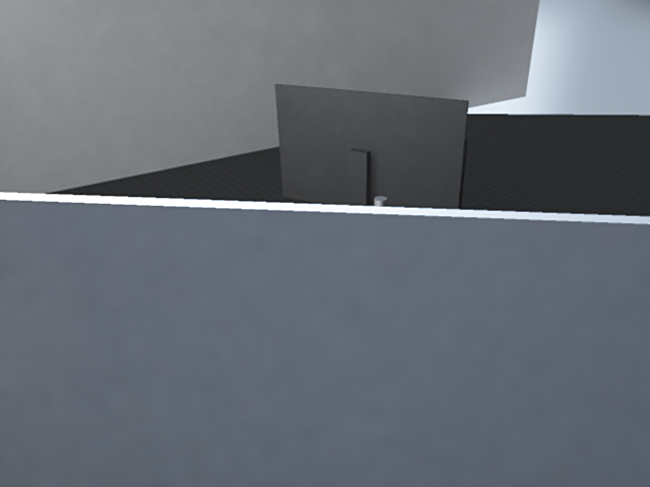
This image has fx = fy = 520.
**Question:** What's the as-the-crow-flies distance from the surface at [425, 152] to the monitor @ [370, 147] (centimetres)? Answer in JSON.
**Answer:** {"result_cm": 16}

**Question:** The surface at [11, 371] or the monitor @ [370, 147], which one's closer? Answer in JSON.
**Answer:** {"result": "surface at [11, 371]"}

**Question:** Which lies at the greater depth: the surface at [286, 188] or the surface at [425, 152]? Answer in JSON.
**Answer:** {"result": "surface at [286, 188]"}

**Question:** What's the camera's distance to the surface at [140, 331] (centimetres)? Answer in JSON.
**Answer:** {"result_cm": 78}

**Question:** what is distance between the surface at [140, 331] and the surface at [504, 233]
Answer in centimetres. Answer in JSON.
**Answer:** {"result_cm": 53}

